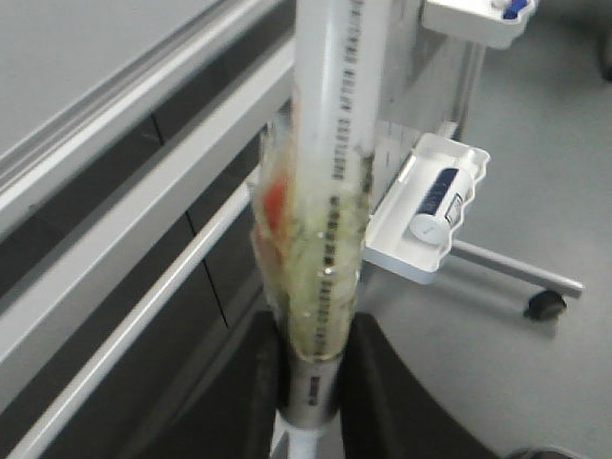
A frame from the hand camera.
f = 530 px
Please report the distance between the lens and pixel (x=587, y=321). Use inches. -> 39.4 inches
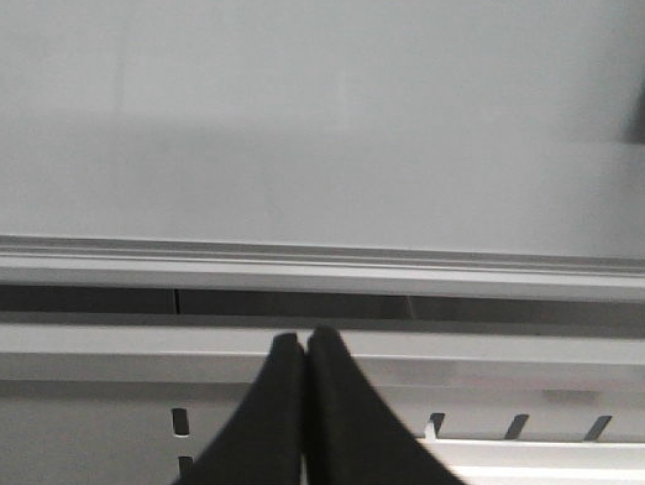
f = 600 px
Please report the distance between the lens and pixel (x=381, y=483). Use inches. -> 2.7 inches
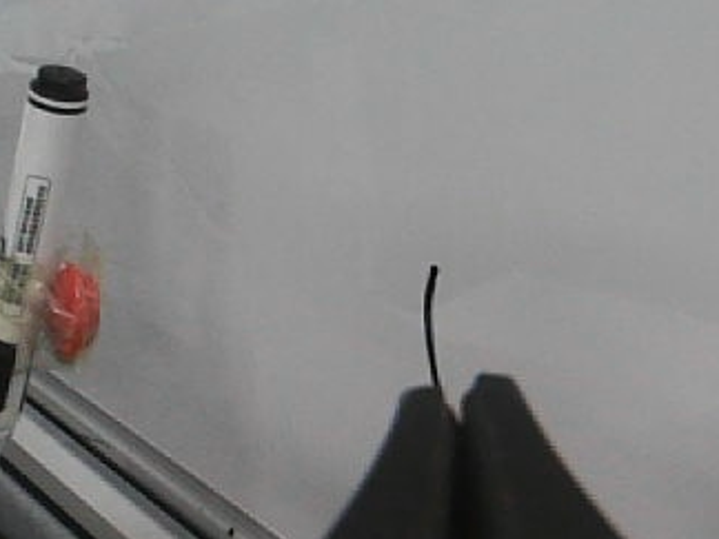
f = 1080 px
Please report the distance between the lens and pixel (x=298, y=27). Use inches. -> 12.1 inches
